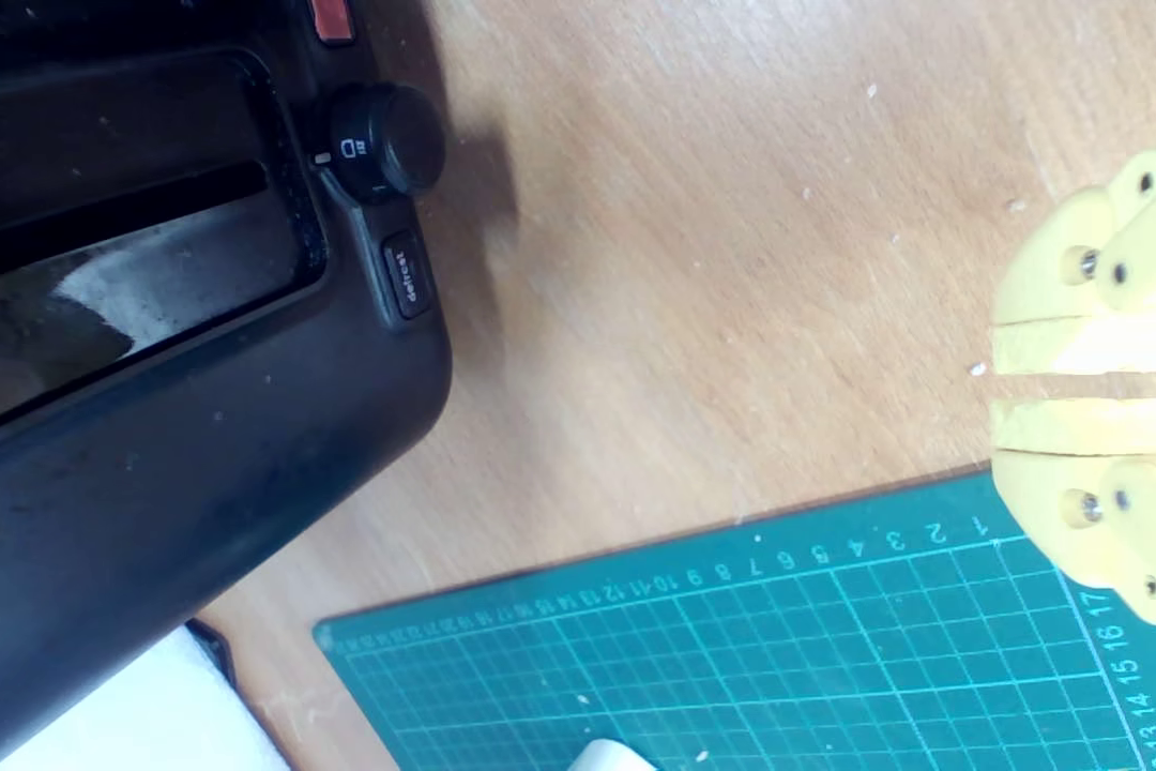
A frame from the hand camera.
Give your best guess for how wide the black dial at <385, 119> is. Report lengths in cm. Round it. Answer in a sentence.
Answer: Measured across, the black dial at <385, 119> comes to 4cm.
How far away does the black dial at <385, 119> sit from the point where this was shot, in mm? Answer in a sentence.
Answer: The black dial at <385, 119> appears at a camera distance of 247mm.
